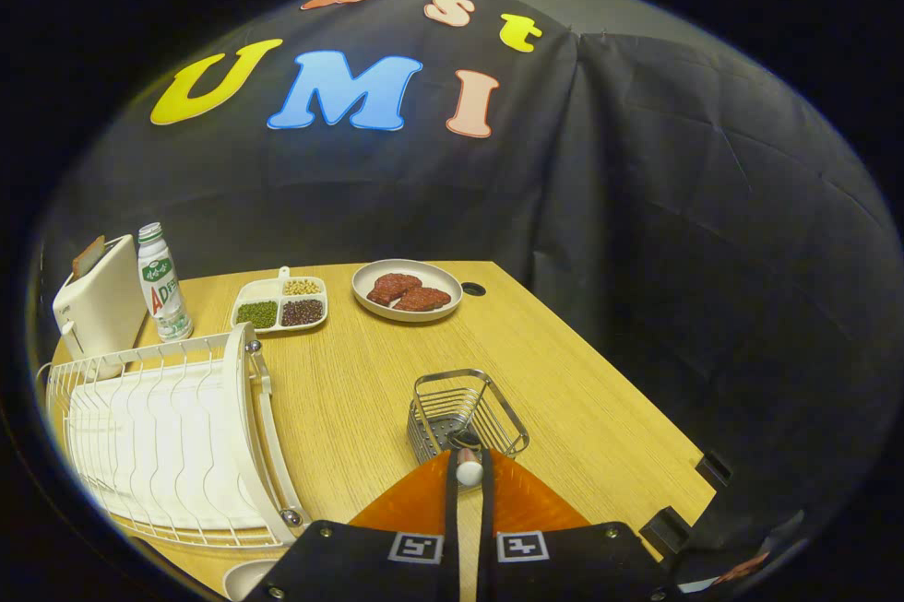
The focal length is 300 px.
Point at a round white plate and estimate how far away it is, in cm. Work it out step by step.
Position in the image: (436, 277)
Edges: (352, 284), (461, 297)
Size in pixels = √((461 − 352)² + (297 − 284)²) = 110 px
Actual size ≈ 21.2 cm
Distance = focal length × actual size ÷ size in pixels = 300 × 21.2 ÷ 110 = 57.8 cm
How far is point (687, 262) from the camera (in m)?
0.66
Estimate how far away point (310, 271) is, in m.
0.56
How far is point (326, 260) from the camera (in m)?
0.71
